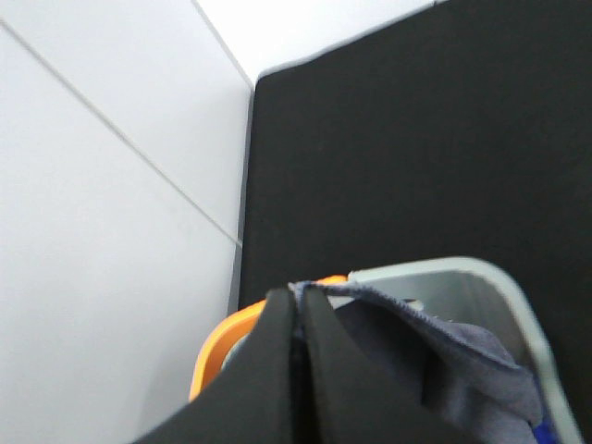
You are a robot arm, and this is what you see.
**Measure the straight-line distance from the spot at (55,273) to the spot at (50,20). Report lengths in inches. Reply in plain English.**
Close to 11 inches.

**The spot at (341,95) closer than 19 inches to the lens? Return a boolean.**
False

**Report the depth value at the spot at (135,425). Report lengths in inches. Reply in plain English.**
Around 19 inches.

**What's the length of the vector from the spot at (269,378) to the spot at (341,95) (inches)? Reply in plain English.**
Somewhere around 30 inches.

**Along the viewing direction, how far away is the spot at (94,75) (inches)? Reply in plain English.**
I'd say 22 inches.

**distance from camera to the spot at (50,20) (inches)? Reply in plain English.**
Around 20 inches.

**what is distance of the spot at (269,378) to the camera
Report lengths in inches. Reply in plain English.**
It's 3 inches away.

**Say which is nearer to the lens: the spot at (55,273) or the spot at (285,412). Reply in plain English.**
the spot at (285,412)

